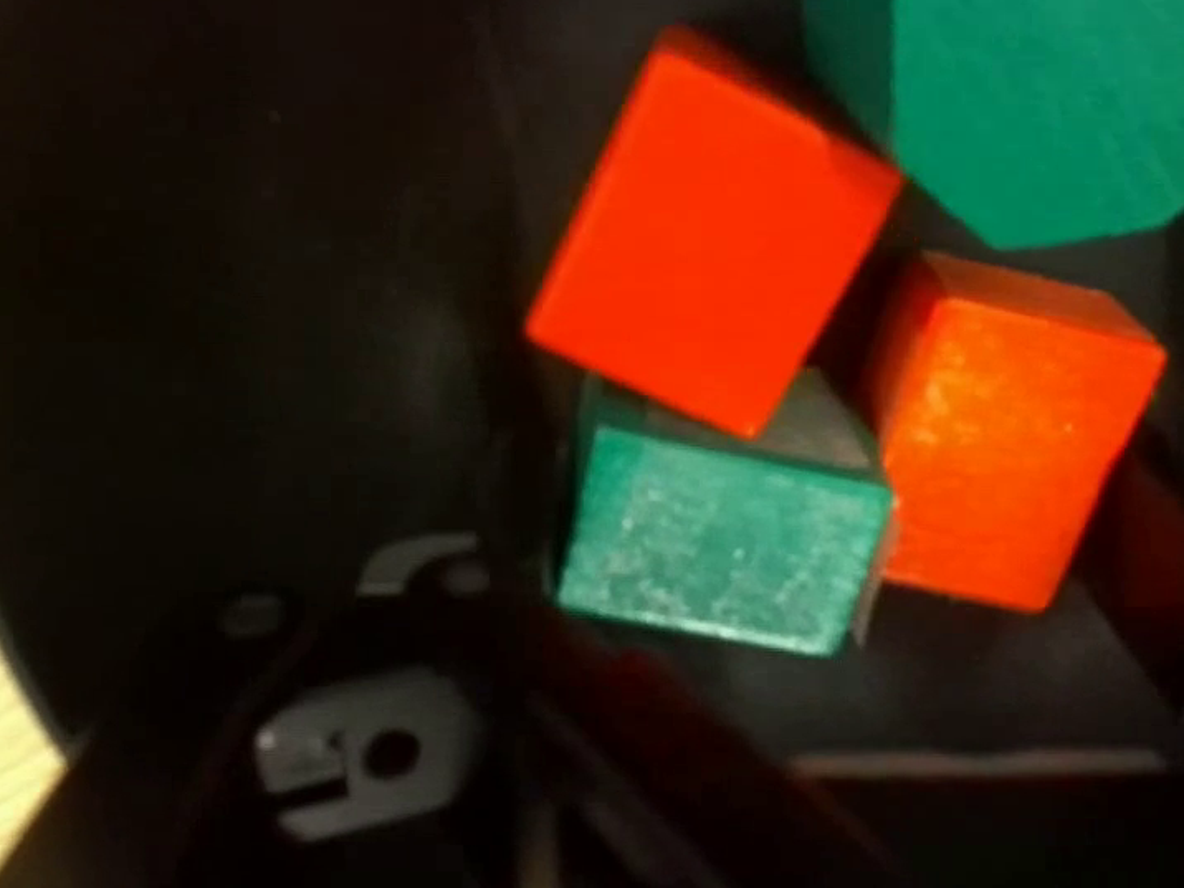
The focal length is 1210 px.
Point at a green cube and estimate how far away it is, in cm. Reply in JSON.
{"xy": [723, 544], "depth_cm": 12.8}
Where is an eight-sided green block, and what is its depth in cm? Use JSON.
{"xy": [1095, 40], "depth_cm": 10.1}
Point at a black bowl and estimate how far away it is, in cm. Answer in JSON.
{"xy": [194, 139], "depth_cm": 11.9}
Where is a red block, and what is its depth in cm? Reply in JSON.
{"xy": [1016, 453], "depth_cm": 13.8}
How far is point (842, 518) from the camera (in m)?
0.127
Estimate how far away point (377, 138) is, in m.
0.137
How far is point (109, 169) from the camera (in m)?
0.112
